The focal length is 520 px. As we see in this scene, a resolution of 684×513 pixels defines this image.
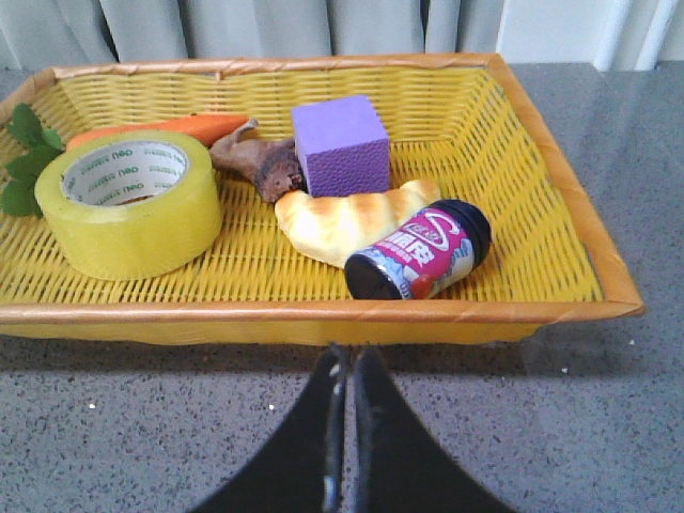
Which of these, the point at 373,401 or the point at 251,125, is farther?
the point at 251,125

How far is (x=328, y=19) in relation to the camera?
584 millimetres

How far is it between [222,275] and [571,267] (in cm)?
21.2

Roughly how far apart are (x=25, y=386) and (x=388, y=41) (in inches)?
19.24

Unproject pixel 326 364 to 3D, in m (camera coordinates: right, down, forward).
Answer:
(-0.004, 0.024, 0.104)

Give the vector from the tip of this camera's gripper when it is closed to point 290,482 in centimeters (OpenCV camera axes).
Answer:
(-0.8, -0.1, -4.9)

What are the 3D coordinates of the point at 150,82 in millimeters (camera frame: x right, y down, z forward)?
(-168, -139, 452)

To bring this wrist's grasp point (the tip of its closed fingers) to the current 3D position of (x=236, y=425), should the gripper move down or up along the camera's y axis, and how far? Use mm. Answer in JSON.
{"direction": "down", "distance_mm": 63}

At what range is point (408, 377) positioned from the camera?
29.3 cm

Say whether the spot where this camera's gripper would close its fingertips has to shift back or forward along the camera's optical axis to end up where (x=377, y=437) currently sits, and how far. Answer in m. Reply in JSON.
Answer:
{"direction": "back", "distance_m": 0.039}

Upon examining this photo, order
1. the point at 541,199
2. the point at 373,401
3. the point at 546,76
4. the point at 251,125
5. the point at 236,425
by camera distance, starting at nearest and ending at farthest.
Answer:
the point at 373,401, the point at 236,425, the point at 541,199, the point at 251,125, the point at 546,76

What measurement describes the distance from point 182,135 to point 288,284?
0.144 metres

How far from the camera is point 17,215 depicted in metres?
0.371

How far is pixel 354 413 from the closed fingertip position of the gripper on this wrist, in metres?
0.021

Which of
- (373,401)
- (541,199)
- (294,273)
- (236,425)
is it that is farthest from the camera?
(294,273)

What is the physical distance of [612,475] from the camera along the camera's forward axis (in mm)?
253

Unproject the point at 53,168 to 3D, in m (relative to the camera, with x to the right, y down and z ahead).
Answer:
(-0.197, -0.052, 0.356)

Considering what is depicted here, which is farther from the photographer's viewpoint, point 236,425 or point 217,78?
point 217,78

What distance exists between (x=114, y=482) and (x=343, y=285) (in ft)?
0.528

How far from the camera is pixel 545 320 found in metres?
0.227

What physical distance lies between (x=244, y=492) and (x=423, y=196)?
29.7cm

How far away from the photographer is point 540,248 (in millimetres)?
300

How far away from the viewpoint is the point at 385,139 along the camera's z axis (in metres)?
0.357

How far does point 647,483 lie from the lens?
250 millimetres

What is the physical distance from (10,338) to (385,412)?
314 mm

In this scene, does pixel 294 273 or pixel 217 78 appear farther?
pixel 217 78

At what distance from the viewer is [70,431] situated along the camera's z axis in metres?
0.273
